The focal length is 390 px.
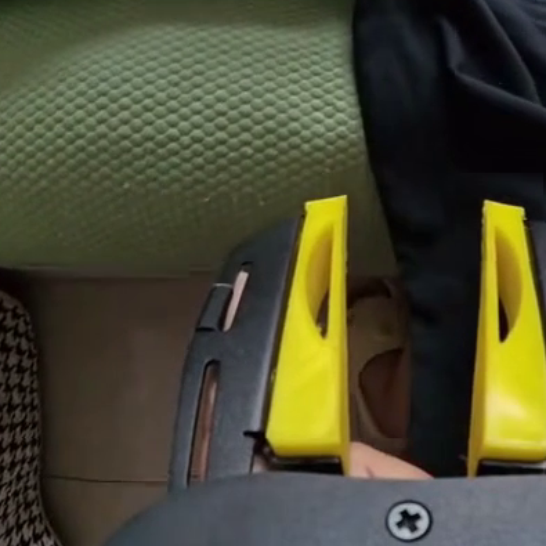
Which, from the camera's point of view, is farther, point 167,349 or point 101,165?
point 167,349

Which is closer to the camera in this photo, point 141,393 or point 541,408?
point 541,408

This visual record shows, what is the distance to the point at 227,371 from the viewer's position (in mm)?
83

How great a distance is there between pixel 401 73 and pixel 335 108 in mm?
50

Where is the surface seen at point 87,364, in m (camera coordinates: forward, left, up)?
(0.692, 0.345, -0.166)

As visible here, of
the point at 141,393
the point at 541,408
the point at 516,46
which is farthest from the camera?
the point at 141,393

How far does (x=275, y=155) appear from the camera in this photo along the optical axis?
0.783 ft

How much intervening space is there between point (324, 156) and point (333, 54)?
0.072 m

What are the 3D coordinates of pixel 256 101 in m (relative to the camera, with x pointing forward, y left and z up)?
(0.230, 0.015, 0.104)

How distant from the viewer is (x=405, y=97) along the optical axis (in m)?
0.219

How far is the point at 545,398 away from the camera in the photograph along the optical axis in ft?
0.195

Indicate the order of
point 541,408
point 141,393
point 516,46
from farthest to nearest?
point 141,393
point 516,46
point 541,408

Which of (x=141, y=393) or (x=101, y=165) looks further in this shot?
(x=141, y=393)

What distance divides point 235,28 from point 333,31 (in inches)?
2.67

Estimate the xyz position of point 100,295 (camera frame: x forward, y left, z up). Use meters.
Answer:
(0.722, 0.326, -0.046)

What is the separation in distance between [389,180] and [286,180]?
0.214 ft

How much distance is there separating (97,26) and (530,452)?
31.0 cm

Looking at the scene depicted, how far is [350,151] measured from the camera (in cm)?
23.7

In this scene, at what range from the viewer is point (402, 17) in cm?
22.1

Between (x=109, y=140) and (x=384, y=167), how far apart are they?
0.571 feet

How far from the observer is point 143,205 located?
252mm

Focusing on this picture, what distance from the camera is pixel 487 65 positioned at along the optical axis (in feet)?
0.696

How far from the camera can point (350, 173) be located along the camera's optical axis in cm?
24.3
